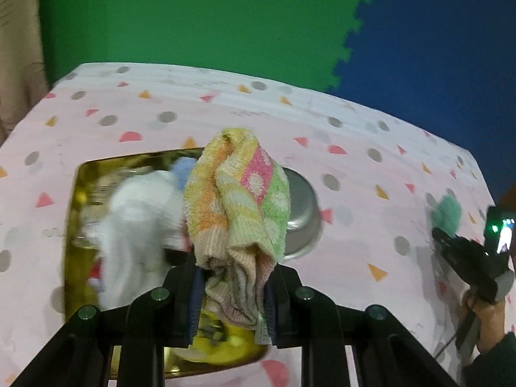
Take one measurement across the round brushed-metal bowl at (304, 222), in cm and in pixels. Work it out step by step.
Actual size ≈ 9.6 cm
Edges: (302, 176), (303, 254)
Size in pixels = √((303 − 302)² + (254 − 176)²) = 78 px
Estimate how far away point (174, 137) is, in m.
0.371
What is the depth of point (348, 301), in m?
0.247
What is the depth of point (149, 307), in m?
0.070
